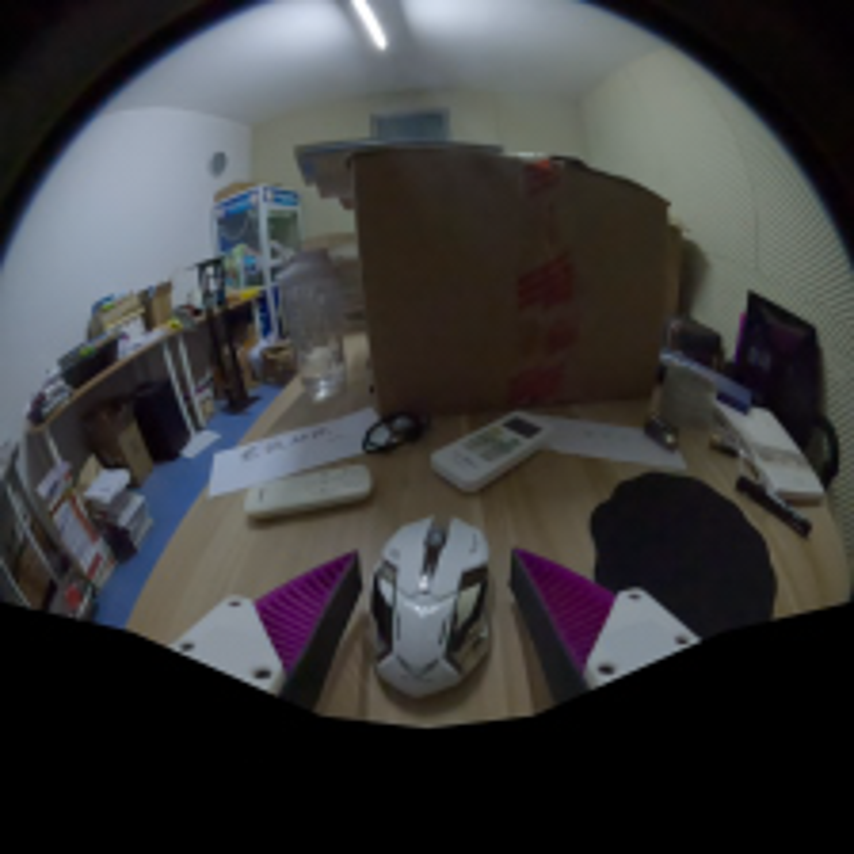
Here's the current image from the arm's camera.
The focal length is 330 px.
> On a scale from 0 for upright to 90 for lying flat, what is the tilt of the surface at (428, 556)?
Approx. 82°.
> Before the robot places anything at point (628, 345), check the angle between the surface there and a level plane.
Approx. 89°.
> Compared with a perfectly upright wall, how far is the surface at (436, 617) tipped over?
Approx. 76°.
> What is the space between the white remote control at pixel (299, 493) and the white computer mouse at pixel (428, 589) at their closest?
Approx. 75mm.
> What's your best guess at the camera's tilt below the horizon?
Approx. 30°.
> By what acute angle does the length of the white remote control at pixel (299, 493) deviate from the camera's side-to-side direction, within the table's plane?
Approx. 16°.
